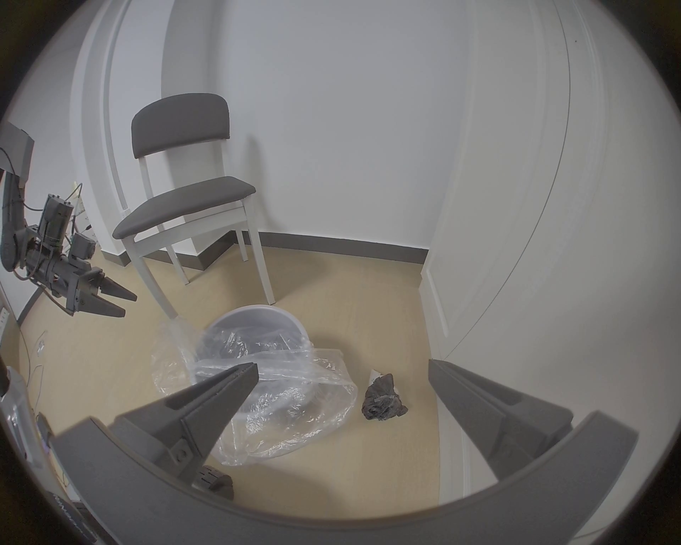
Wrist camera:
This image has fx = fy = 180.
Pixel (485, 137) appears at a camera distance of 28.5 centimetres.
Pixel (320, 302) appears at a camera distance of 70.9 centimetres.
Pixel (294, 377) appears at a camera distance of 21.6 centimetres.
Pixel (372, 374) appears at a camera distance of 47.7 centimetres.
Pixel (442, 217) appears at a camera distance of 55.4 centimetres.
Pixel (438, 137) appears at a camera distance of 57.1 centimetres.
